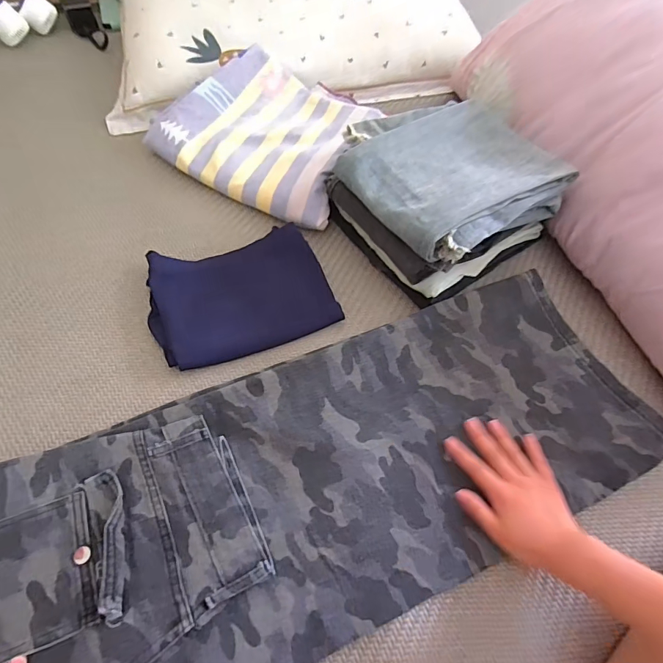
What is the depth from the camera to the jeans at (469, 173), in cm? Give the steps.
Edges: (333, 168), (574, 177)
Physical span across the view ≈ 32.8 cm
Span in pixels = √((574 - 333)² + (177 - 168)²) = 241 px
Focal length ≈ 410 px
Depth = focal length × physical span / span in pixels = 410 × 32.8 / 241 = 55.8 cm
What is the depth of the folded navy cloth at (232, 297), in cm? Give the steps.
Edges: (148, 323), (331, 287)
Physical span across the view ≈ 24.9 cm
Span in pixels = √((331 - 148)² + (323 - 287)²) = 187 px
Depth = focal length × physical span / span in pixels = 410 × 24.9 / 187 = 54.6 cm
